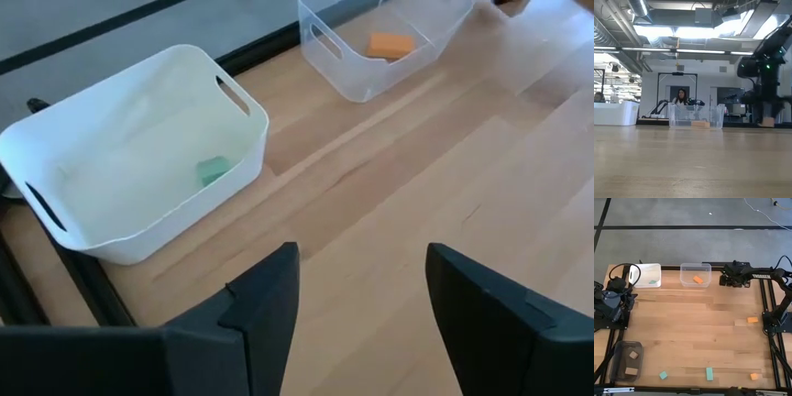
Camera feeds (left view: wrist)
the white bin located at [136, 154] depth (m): 0.37
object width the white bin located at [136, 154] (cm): 20
